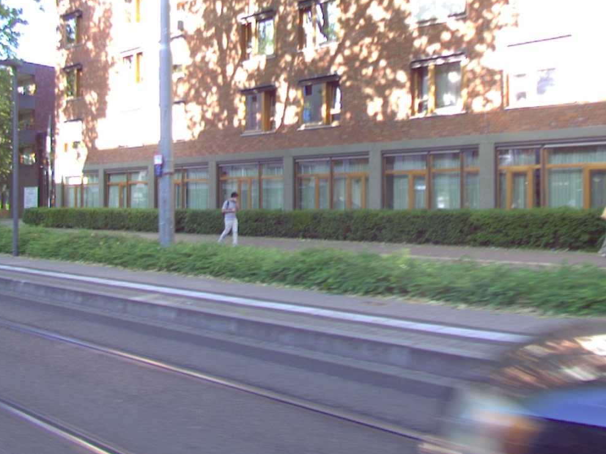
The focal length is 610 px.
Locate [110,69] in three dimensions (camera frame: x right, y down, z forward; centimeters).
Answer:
(-1037, -820, 3212)

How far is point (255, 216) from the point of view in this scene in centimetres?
2299

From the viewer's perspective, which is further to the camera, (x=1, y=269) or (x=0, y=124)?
(x=0, y=124)

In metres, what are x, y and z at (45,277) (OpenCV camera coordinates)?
(-4.35, 0.82, 10.25)

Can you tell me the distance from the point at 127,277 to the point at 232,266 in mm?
1914

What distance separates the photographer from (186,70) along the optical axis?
92.3 ft

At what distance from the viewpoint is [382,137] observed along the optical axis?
21538mm

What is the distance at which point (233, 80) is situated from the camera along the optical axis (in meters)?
26.1

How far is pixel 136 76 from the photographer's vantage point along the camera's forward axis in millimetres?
30756

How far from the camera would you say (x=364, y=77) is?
21855 mm

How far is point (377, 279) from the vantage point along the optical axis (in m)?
8.05

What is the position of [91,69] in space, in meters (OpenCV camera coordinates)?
(-11.80, -8.54, 33.24)

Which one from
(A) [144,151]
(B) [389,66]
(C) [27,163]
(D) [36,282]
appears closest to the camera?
(D) [36,282]

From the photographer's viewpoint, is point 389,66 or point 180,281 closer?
point 180,281

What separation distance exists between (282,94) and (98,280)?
16.0 metres

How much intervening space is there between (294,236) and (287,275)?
12.8m

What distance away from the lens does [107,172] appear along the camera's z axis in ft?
107

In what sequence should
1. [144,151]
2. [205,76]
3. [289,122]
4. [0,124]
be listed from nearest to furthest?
[289,122], [205,76], [144,151], [0,124]

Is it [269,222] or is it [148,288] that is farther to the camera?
[269,222]

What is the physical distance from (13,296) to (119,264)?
2548mm

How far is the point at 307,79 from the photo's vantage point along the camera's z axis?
23.6m

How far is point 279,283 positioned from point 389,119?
44.2 ft

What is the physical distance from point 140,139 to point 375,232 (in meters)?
15.7
